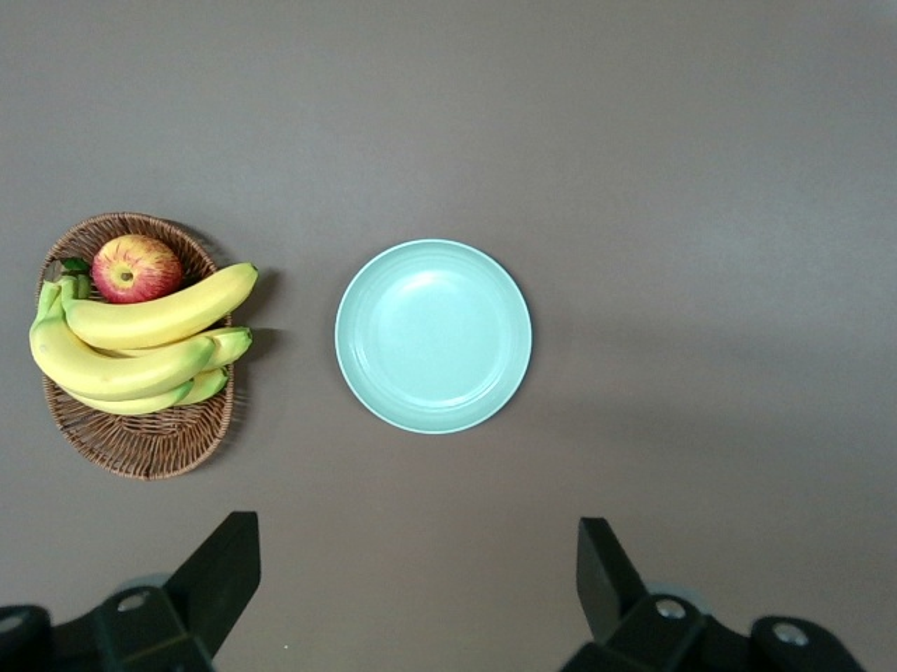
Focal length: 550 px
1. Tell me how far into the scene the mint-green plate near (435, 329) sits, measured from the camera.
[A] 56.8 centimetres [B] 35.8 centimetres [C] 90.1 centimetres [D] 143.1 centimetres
[A] 56.8 centimetres
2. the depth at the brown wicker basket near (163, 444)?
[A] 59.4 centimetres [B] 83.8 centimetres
[A] 59.4 centimetres
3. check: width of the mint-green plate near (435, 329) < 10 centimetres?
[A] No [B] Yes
[A] No
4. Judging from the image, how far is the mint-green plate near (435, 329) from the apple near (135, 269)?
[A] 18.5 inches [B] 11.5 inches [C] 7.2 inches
[B] 11.5 inches
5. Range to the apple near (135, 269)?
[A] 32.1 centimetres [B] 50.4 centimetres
[B] 50.4 centimetres
